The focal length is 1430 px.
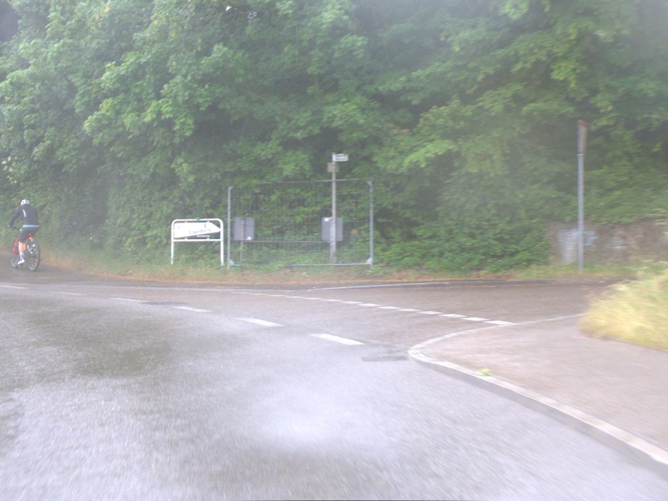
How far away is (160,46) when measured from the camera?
101 feet

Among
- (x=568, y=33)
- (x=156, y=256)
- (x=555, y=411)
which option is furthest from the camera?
(x=156, y=256)

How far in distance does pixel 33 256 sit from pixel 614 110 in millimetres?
14839

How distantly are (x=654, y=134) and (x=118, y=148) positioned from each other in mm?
12622

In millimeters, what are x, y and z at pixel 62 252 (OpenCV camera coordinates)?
(-7149, 50, 37792)

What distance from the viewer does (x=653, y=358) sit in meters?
14.1

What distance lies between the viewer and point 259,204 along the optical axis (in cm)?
3195

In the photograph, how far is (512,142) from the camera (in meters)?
29.4

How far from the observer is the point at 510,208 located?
96.9 feet

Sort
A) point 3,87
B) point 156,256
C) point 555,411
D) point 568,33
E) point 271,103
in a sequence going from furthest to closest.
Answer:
point 3,87 > point 156,256 > point 271,103 > point 568,33 > point 555,411

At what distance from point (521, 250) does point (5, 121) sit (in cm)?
1884

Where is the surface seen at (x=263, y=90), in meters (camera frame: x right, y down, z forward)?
(-1.53, -3.46, 31.06)

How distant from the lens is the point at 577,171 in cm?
2910

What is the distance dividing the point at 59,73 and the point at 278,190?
708cm

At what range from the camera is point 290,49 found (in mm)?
30957

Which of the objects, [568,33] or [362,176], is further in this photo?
[362,176]

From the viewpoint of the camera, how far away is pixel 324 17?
29.3 metres

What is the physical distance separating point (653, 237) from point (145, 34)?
1298 centimetres

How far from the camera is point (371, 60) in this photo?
3073 cm

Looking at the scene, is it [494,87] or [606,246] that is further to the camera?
[494,87]

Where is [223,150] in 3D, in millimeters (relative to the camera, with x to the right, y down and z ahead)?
(-2419, -2185, 31445)

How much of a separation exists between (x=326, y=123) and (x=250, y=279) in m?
3.71

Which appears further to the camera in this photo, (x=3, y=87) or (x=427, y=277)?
(x=3, y=87)
